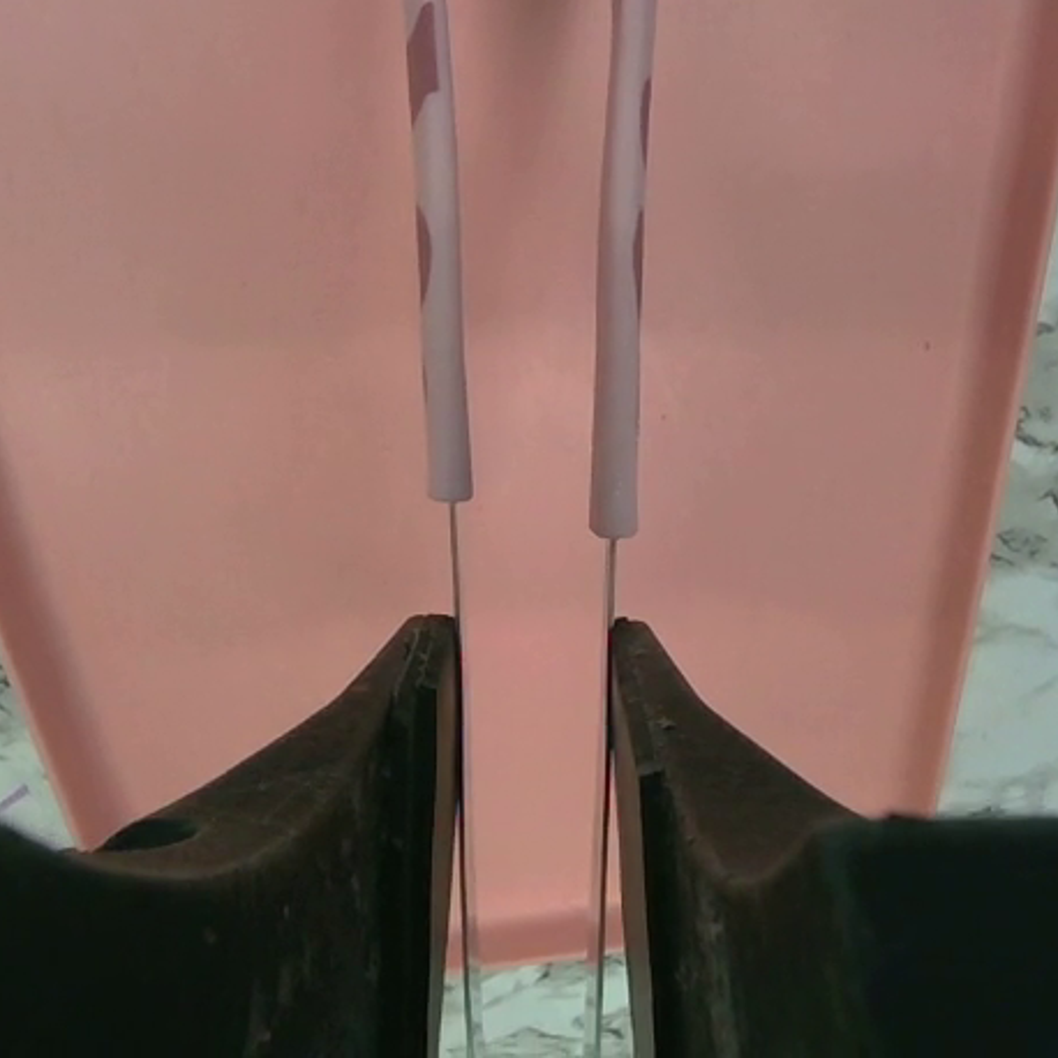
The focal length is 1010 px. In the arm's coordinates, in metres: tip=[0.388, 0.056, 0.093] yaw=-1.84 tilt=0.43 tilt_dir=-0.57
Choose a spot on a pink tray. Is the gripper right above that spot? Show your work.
Pink tray: pixel (107, 123)
Going straight down, the gripper lands at: (500, 442)
Error right in the image ≈ -0.067 m
Error up in the image ≈ 0.067 m
Image right, in the arm's axes = (cos(yaw), sin(yaw)) = (cos(-1.84), sin(-1.84)) = (-0.266, -0.964)
Image up, in the arm's axes = (-sin(yaw), cos(yaw)) = (0.964, -0.266)
Move = error right × image right + error up × image up = -0.067 × (-0.266, -0.964) + 0.067 × (0.964, -0.266) = (0.082, 0.047) m
New position = tip + move = (0.388, 0.056) + (0.082, 0.047) = (0.470, 0.103) m
Distance to move = √(0.082² + 0.047²) = 0.095 m
Lined up (within 0.02 m)? 0.095 ≥ 0.02, so no
